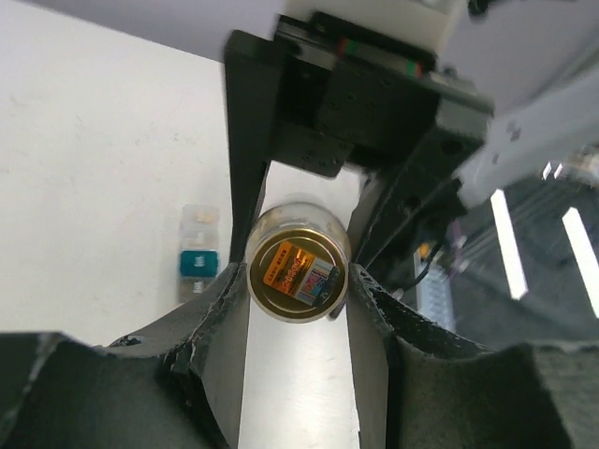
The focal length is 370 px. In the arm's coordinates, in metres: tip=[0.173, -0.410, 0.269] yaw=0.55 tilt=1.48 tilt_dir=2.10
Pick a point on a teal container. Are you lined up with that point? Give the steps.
Teal container: at (197, 263)
Where the gripper would land if it went straight down: (300, 272)
Offset right in the picture ≈ -0.055 m
Offset up in the picture ≈ 0.111 m
Picture right, in the arm's axes = (cos(yaw), sin(yaw)) = (cos(0.55), sin(0.55)) = (0.853, 0.523)
Picture up, in the arm's axes = (-sin(yaw), cos(yaw)) = (-0.523, 0.853)
Move = offset right * picture right + offset up * picture up = -0.055 * (0.853, 0.523) + 0.111 * (-0.523, 0.853) = (-0.105, 0.066) m
Goal = tip + move = (0.173, -0.410) + (-0.105, 0.066) = (0.068, -0.344) m
Length of the move = sqrt((-0.105)^2 + 0.066^2) = 0.124 m
Lined up (within 0.02 m)? 0.124 >= 0.02, so no
